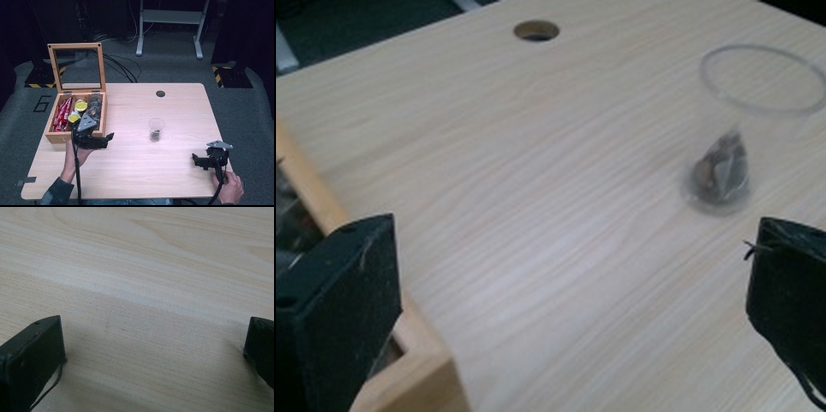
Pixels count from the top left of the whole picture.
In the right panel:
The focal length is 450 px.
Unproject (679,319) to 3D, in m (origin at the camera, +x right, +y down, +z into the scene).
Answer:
(0.074, 0.065, 0.257)

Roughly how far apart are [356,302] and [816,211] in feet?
1.07

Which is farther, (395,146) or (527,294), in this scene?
(395,146)

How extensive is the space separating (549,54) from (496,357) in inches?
12.50

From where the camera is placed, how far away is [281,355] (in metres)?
0.06

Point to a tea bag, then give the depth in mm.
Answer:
[722, 165], 279 mm

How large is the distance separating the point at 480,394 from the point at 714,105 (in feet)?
0.67

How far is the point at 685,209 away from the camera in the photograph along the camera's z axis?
0.31 meters

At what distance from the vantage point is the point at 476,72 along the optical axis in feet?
1.39

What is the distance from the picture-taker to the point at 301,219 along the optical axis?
0.731 feet

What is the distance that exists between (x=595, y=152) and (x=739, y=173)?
11.2 cm

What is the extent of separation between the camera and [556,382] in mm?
230

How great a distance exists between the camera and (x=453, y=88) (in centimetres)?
40.6

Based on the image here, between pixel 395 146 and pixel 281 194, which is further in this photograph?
pixel 395 146

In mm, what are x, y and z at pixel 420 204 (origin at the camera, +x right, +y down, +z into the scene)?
(-92, -1, 310)

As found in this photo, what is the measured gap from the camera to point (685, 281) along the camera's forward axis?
27.4cm

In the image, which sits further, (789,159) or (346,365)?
(789,159)

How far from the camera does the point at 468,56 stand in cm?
44.5
